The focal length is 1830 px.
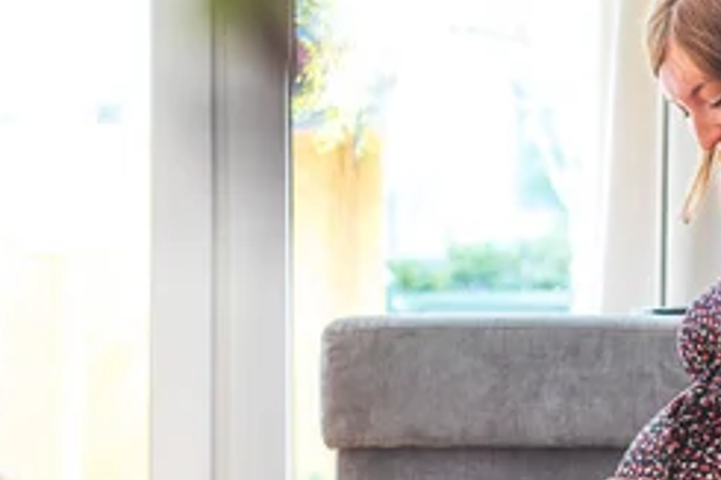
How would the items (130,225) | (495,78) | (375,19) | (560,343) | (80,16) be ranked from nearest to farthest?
(375,19), (80,16), (495,78), (560,343), (130,225)

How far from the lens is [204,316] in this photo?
9.85 ft

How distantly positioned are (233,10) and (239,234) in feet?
0.31

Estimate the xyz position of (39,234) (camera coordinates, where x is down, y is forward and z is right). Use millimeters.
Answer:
(-1, 412, -71)

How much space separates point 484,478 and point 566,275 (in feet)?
1.21

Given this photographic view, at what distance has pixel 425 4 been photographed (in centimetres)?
26

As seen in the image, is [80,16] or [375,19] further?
[80,16]

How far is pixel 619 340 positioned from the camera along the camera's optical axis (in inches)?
87.9

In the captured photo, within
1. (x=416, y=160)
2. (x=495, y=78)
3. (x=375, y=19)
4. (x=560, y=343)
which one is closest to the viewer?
(x=375, y=19)

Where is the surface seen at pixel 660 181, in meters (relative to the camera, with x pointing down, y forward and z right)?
(-0.09, 2.82, 0.47)

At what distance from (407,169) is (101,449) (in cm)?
282

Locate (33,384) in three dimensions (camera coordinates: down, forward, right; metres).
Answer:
(0.07, 0.94, -0.17)

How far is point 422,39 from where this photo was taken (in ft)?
1.00

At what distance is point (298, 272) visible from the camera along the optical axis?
0.29 m

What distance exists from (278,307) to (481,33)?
2669mm

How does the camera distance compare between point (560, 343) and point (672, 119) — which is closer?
point (560, 343)

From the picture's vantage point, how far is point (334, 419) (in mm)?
2222

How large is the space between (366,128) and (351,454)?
6.49 feet

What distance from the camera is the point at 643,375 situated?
87.5 inches

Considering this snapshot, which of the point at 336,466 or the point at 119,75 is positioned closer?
the point at 119,75

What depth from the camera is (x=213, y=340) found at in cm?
301

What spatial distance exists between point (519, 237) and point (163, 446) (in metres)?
2.13

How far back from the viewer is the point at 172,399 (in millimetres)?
2999
